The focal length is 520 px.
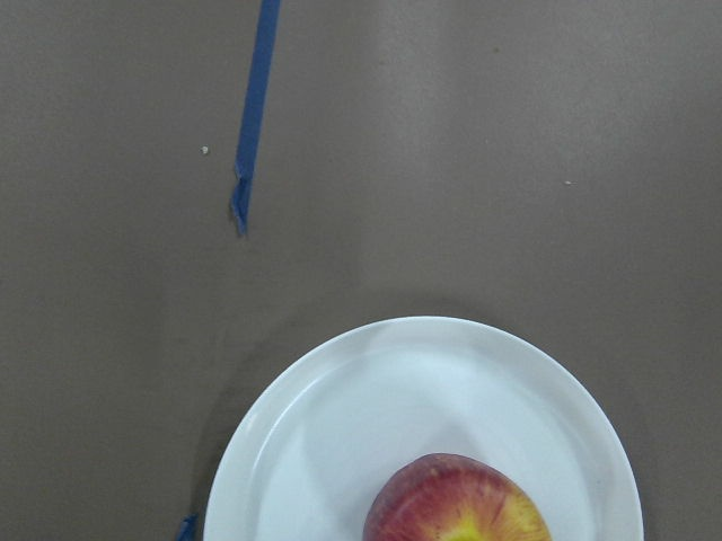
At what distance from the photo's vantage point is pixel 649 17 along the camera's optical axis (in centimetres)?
28.4

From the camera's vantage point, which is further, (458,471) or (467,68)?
(467,68)

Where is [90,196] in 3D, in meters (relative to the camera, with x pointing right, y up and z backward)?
(-0.132, 0.037, -0.255)

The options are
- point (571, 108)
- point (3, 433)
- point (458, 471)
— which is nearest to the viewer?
point (458, 471)

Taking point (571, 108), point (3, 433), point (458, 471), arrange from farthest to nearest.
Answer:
point (571, 108) → point (3, 433) → point (458, 471)

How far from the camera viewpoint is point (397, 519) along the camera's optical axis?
0.647 ft

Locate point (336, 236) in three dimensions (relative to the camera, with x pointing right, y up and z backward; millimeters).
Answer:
(-12, 18, -259)

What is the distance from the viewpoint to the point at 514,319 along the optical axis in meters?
0.257

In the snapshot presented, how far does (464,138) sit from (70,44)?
0.206 meters

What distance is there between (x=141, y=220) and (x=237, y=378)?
0.090 metres

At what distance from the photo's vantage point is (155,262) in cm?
25.3

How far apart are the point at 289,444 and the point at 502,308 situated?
12.0cm

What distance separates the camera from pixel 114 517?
23.6cm

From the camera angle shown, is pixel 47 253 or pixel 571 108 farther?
pixel 571 108

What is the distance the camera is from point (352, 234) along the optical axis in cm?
25.9

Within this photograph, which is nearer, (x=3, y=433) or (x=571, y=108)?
(x=3, y=433)

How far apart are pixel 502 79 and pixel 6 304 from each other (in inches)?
10.63

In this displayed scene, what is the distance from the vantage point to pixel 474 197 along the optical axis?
0.265 meters

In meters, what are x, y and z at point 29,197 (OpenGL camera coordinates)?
(-0.161, 0.037, -0.254)

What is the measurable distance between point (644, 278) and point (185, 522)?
0.250 metres

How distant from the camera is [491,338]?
24.0cm

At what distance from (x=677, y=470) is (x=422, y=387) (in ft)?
0.428

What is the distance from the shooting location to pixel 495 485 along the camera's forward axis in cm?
19.9
